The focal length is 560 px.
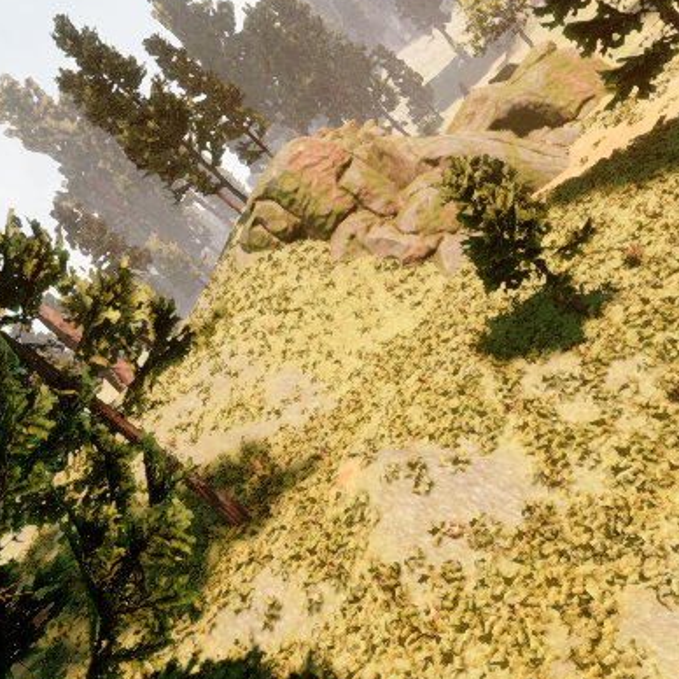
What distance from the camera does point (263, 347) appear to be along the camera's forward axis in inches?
1145

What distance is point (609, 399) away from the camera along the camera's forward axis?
48.6 feet

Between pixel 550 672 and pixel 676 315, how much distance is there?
10309mm

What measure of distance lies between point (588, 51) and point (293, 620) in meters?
22.5

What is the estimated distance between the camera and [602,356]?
15967mm

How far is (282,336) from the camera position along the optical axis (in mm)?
29073

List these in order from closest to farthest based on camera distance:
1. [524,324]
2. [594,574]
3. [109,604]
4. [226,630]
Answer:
[109,604]
[594,574]
[226,630]
[524,324]

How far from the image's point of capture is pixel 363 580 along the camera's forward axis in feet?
44.2

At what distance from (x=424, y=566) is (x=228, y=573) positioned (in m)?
6.73

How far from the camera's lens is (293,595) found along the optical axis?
14.4m

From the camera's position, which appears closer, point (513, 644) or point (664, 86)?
point (513, 644)

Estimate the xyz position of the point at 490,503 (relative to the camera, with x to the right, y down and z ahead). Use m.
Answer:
(3.85, 4.21, 14.02)

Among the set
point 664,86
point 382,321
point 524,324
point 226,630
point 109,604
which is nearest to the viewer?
point 109,604

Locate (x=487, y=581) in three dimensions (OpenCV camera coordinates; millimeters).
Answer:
(3258, 5377, 11976)

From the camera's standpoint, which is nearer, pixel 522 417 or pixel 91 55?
pixel 522 417

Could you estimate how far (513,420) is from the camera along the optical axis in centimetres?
1589

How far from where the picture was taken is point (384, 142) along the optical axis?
34707 millimetres

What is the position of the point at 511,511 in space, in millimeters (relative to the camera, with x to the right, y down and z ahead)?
(4274, 4321, 13668)

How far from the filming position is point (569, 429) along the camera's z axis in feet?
48.3

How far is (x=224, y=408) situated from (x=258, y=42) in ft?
225

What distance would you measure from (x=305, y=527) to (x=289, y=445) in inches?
299

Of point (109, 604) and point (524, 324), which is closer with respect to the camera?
point (109, 604)

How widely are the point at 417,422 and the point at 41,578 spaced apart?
1190 cm
